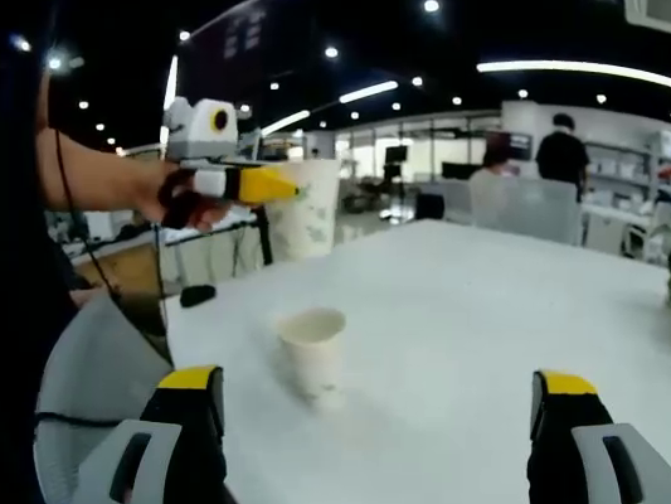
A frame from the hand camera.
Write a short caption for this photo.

Gripper holding a paper cup in an office

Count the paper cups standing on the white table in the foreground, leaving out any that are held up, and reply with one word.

One

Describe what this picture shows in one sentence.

In an office with a dark ceiling and bright lights, a person uses a hand-held gripper with yellow tips to hold a patterned paper cup near another cup standing on a white table.

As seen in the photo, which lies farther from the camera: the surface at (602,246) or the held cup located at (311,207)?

the surface at (602,246)

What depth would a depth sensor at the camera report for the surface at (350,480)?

around 7.0 inches

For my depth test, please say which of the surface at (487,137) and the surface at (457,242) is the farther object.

the surface at (487,137)

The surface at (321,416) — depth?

around 10.3 inches

